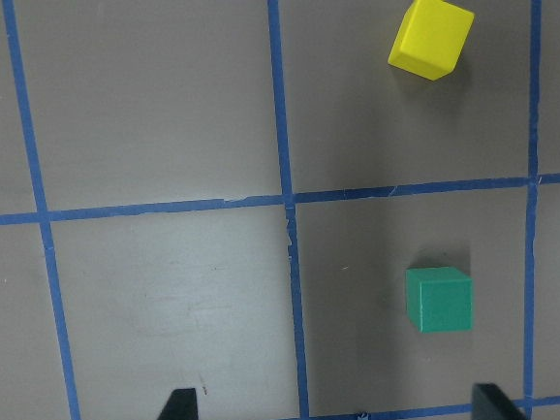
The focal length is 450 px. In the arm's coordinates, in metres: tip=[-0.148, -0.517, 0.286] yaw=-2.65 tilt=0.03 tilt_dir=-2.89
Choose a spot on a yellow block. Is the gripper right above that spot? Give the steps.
Yellow block: pixel (432, 34)
Going straight down, the gripper lands at: (302, 256)
Error right in the image ≈ 0.111 m
Error up in the image ≈ 0.195 m
Image right, in the arm's axes = (cos(yaw), sin(yaw)) = (cos(-2.65), sin(-2.65)) = (-0.882, -0.472)
Image up, in the arm's axes = (-sin(yaw), cos(yaw)) = (0.472, -0.882)
Move = error right × image right + error up × image up = 0.111 × (-0.882, -0.472) + 0.195 × (0.472, -0.882) = (-0.006, -0.224) m
Goal = tip + move = (-0.148, -0.517) + (-0.006, -0.224) = (-0.154, -0.741) m
Length of the move = √((-0.006)² + (-0.224)²) = 0.224 m
Lined up (within 0.02 m)? 0.224 ≥ 0.02, so no
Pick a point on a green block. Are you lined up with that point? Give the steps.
Green block: pixel (439, 293)
Going straight down, the gripper lands at: (302, 256)
Error right in the image ≈ 0.124 m
Error up in the image ≈ -0.029 m
Image right, in the arm's axes = (cos(yaw), sin(yaw)) = (cos(-2.65), sin(-2.65)) = (-0.882, -0.472)
Image up, in the arm's axes = (-sin(yaw), cos(yaw)) = (0.472, -0.882)
Move = error right × image right + error up × image up = 0.124 × (-0.882, -0.472) + (-0.029) × (0.472, -0.882) = (-0.123, -0.033) m
Goal = tip + move = (-0.148, -0.517) + (-0.123, -0.033) = (-0.271, -0.550) m
Length of the move = √((-0.123)² + (-0.033)²) = 0.127 m
Lined up (within 0.02 m)? 0.127 ≥ 0.02, so no
